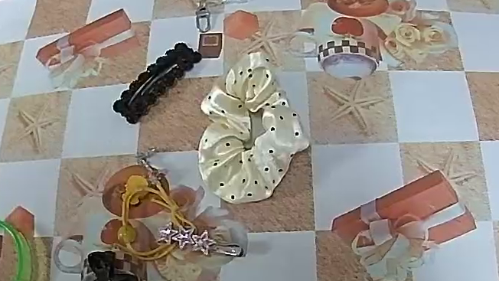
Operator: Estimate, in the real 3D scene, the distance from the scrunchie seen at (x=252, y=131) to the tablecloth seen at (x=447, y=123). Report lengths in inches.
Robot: Around 6.0 in.
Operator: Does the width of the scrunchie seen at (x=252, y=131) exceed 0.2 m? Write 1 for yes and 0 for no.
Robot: 0
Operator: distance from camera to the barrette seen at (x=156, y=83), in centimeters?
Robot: Around 36.1 cm.
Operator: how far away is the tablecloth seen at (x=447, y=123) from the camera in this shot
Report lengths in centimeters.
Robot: Around 35.1 cm.
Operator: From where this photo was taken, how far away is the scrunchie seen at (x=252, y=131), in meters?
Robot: Around 0.339 m.
